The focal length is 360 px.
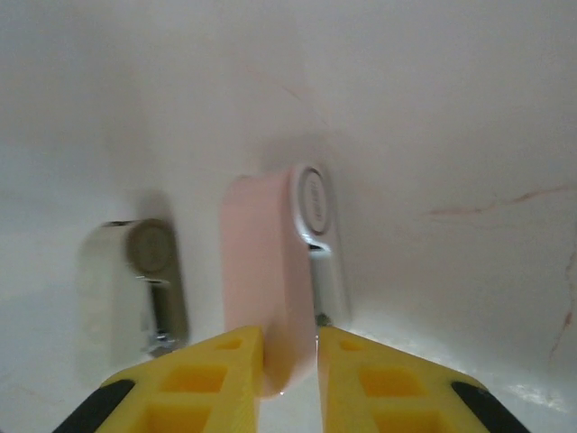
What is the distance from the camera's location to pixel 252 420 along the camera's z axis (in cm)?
7.4

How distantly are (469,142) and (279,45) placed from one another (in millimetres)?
71

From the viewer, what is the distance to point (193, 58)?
0.142 metres

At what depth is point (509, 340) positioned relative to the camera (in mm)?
101

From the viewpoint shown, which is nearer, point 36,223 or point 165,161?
point 165,161

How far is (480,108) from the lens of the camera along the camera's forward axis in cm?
9.7

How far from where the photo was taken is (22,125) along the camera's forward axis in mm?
207

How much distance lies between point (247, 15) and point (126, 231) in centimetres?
9.5

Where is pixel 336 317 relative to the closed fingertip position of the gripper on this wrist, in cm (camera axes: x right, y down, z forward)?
(1.5, 0.0, 2.5)

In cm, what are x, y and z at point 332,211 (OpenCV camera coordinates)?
(1.5, -0.2, 12.0)

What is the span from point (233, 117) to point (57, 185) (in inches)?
5.00

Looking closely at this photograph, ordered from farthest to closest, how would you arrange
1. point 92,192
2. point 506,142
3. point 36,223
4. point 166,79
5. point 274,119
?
1. point 36,223
2. point 92,192
3. point 166,79
4. point 274,119
5. point 506,142

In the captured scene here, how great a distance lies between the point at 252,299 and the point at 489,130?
0.080 metres

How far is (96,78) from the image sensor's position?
0.562ft

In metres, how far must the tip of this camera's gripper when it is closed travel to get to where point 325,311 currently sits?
0.026

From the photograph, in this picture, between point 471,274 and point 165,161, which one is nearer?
point 471,274

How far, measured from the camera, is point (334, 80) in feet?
0.380

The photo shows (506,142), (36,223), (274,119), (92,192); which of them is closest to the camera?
(506,142)

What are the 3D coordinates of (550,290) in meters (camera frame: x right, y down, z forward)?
(0.071, 0.020, 0.095)

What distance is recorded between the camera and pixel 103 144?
175 millimetres

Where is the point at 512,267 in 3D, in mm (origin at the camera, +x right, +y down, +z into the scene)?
(63, 14, 98)

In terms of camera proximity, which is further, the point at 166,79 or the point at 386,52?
the point at 166,79

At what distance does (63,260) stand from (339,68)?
0.613 ft

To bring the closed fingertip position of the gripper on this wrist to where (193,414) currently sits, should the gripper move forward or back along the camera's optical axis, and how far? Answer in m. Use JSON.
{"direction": "back", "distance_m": 0.036}

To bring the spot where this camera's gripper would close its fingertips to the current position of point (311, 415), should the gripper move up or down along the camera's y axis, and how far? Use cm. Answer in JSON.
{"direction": "down", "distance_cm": 4.3}

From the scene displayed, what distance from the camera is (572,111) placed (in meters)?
0.088
